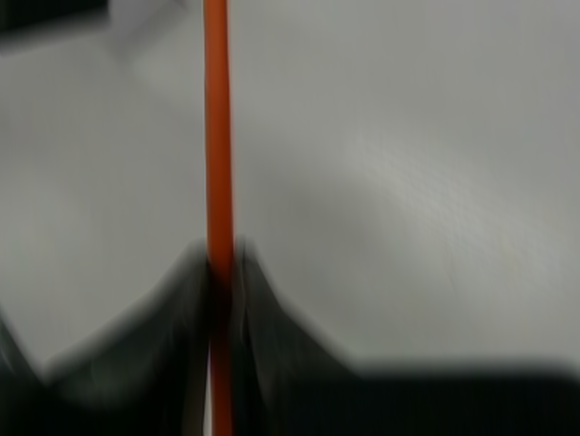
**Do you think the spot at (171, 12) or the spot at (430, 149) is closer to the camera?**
The spot at (430, 149).

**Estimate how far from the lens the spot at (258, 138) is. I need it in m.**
0.355 meters.

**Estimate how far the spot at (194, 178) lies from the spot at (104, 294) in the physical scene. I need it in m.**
0.099 meters.

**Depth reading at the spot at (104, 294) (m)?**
0.378 meters.

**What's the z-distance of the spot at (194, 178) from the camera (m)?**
0.368 meters.

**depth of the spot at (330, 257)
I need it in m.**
0.316 meters.

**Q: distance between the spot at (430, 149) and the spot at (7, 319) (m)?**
0.323 meters.

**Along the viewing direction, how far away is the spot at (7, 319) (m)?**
0.413 meters.

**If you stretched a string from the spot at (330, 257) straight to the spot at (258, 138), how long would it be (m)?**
0.091 meters.

